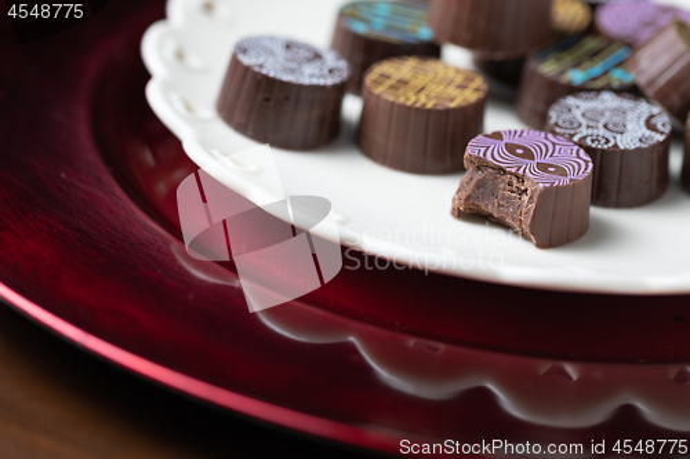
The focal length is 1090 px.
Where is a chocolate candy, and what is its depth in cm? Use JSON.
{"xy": [527, 185], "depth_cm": 22.3}
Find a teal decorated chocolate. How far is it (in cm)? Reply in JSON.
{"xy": [573, 73], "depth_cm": 27.4}
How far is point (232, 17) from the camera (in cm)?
30.1
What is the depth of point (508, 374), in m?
0.20
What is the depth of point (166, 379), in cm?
18.5
